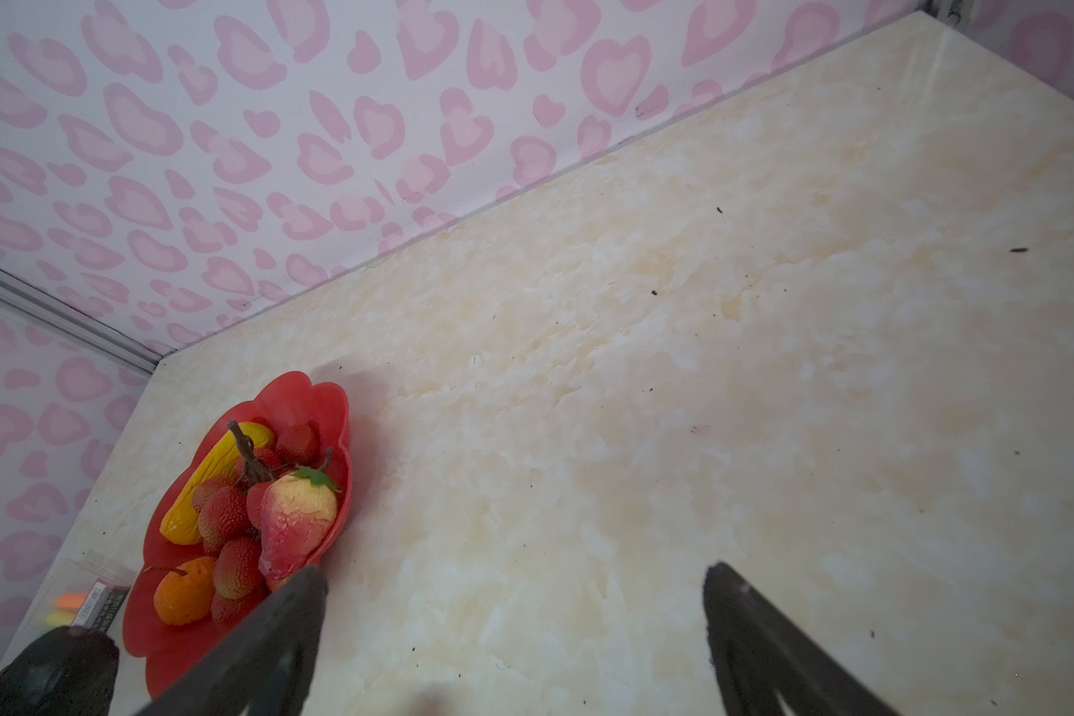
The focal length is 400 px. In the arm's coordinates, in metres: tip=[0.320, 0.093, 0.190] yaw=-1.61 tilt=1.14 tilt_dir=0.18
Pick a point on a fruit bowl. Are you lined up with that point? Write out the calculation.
Fruit bowl: pixel (289, 404)
Where the gripper would land, going straight down: (646, 633)
Gap right in the image ≈ -0.320 m
Gap up in the image ≈ 0.199 m
Image right, in the arm's axes = (cos(yaw), sin(yaw)) = (cos(-1.61), sin(-1.61)) = (-0.039, -0.999)
Image up, in the arm's axes = (-sin(yaw), cos(yaw)) = (0.999, -0.039)
Move = gap right × image right + gap up × image up = -0.320 × (-0.039, -0.999) + 0.199 × (0.999, -0.039) = (0.211, 0.312) m
Goal = tip + move = (0.320, 0.093) + (0.211, 0.312) = (0.531, 0.405) m
Length of the move = √(0.211² + 0.312²) = 0.377 m
Lined up (within 0.02 m)? 0.377 ≥ 0.02, so no
